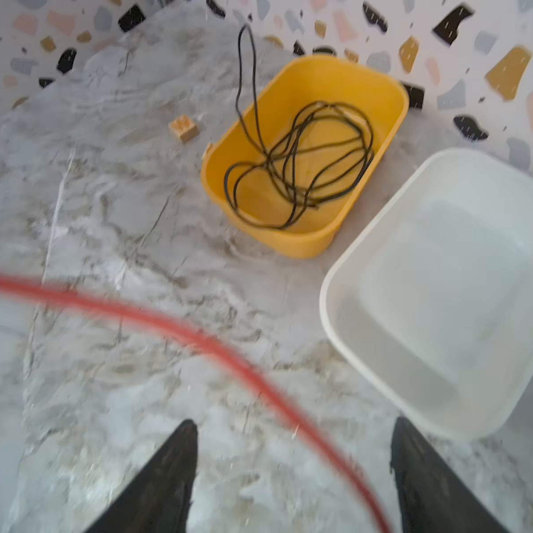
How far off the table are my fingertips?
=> 20.1 centimeters.
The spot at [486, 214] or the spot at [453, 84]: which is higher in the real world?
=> The spot at [453, 84].
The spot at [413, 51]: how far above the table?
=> 5.6 centimeters.
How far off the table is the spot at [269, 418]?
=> 0.0 centimeters.
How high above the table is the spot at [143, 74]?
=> 0.0 centimeters.
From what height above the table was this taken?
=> 30.8 centimeters.
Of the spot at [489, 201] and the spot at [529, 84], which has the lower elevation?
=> The spot at [489, 201].
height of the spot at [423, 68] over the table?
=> 4.3 centimeters.
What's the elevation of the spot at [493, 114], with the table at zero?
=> 2.5 centimeters.
